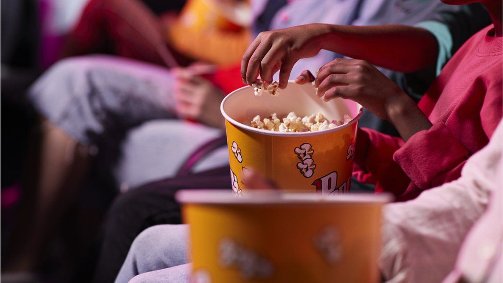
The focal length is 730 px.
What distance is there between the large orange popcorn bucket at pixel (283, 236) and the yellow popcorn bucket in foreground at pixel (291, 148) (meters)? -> 0.196 m
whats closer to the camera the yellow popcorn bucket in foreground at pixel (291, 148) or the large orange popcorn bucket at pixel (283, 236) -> The large orange popcorn bucket
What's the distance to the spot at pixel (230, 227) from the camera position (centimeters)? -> 71.0 cm
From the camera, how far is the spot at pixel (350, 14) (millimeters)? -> 1302 mm
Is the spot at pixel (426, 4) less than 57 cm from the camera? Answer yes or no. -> No
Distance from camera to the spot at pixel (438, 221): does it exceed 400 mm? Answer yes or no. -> Yes
